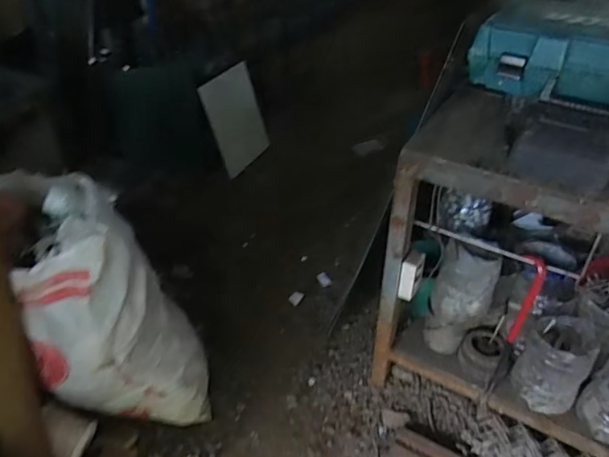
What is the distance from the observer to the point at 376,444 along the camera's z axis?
4.998ft

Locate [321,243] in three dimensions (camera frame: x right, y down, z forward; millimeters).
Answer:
(77, 70, 2276)

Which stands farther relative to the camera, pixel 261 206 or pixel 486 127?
pixel 261 206

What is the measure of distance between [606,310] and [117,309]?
4.275ft

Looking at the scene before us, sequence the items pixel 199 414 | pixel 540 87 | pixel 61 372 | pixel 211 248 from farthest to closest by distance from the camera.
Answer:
pixel 211 248
pixel 199 414
pixel 61 372
pixel 540 87

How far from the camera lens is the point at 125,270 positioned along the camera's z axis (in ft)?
3.954

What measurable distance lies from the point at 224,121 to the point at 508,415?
2.002m

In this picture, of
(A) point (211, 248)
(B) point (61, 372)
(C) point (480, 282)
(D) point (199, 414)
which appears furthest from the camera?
(A) point (211, 248)

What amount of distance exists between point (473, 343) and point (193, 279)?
1198mm

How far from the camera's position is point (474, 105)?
134.9cm

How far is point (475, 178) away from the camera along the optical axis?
3.589ft

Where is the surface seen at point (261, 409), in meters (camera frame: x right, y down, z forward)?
(-0.143, 0.602, 1.614)

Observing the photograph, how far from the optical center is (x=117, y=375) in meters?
1.334

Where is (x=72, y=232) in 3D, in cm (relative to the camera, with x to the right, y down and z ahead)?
(-52.1, 0.8, 107.6)

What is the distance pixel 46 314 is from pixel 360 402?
1.022 meters

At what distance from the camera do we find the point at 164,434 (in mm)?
1541

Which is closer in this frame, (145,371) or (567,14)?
(567,14)

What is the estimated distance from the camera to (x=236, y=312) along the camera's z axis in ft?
6.582

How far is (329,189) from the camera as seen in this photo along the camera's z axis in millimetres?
2452

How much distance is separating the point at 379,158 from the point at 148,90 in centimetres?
116.8

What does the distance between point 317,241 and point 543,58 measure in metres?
1.447

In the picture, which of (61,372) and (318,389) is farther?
(318,389)

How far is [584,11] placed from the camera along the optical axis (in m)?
1.036
